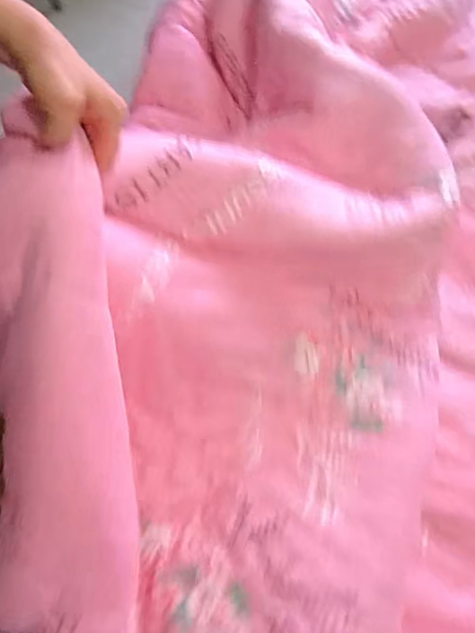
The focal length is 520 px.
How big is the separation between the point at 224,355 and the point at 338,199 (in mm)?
220

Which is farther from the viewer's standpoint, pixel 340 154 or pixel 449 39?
pixel 449 39

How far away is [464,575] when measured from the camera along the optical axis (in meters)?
0.765

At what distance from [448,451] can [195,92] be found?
24.84 inches

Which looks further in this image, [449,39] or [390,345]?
[449,39]

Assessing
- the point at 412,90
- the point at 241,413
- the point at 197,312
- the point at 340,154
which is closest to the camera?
the point at 197,312

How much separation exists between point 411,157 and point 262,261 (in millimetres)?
243

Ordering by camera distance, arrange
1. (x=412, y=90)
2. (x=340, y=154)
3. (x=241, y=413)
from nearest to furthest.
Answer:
(x=241, y=413) → (x=340, y=154) → (x=412, y=90)

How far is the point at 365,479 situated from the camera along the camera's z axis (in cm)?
67.8

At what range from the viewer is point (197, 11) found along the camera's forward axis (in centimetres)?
85.4

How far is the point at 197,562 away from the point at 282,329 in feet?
0.882

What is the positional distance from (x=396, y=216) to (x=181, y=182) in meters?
0.270

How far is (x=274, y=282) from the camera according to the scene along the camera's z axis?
0.627 m

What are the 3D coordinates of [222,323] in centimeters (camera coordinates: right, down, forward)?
(-2.0, 0.1, 58.9)

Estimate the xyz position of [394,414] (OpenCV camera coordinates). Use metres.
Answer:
(0.181, 0.104, 0.698)

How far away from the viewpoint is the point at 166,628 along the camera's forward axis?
2.080 feet

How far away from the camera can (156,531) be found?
2.095 ft

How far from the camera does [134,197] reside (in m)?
0.470

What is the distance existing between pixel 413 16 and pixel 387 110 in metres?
0.368

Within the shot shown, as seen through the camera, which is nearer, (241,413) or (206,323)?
(206,323)

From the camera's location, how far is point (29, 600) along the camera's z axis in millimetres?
495

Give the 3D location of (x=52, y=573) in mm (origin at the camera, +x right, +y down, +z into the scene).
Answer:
(-160, 207, 477)

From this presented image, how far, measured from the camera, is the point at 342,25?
37.07 inches
